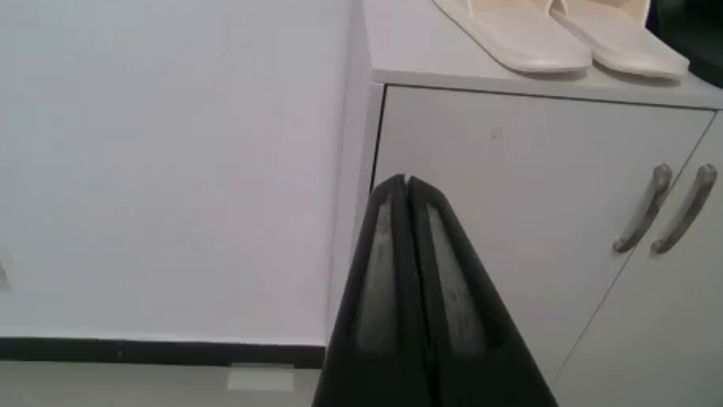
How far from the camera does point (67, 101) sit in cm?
57.9

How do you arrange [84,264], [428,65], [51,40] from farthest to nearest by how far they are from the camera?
[84,264], [51,40], [428,65]

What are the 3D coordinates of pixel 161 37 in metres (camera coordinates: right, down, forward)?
(-0.214, -0.177, 0.545)

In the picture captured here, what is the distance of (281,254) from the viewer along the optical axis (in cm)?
73.7

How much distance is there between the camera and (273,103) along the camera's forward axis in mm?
592

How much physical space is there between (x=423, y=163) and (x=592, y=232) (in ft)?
0.531

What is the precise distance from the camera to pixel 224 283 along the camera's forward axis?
2.525 ft

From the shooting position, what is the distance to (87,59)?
0.552 m

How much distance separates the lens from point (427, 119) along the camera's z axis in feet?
1.062

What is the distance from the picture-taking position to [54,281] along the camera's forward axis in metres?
0.748

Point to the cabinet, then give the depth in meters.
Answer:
(573, 242), 0.408 meters

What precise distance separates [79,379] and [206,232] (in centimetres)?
37.8

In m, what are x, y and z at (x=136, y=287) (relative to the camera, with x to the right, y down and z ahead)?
(-0.342, 0.128, 0.766)

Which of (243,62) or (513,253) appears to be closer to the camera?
(513,253)

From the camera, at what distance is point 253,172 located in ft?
2.127

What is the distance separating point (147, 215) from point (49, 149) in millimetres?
140

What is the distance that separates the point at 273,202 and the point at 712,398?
586 mm

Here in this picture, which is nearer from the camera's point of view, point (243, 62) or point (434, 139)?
point (434, 139)
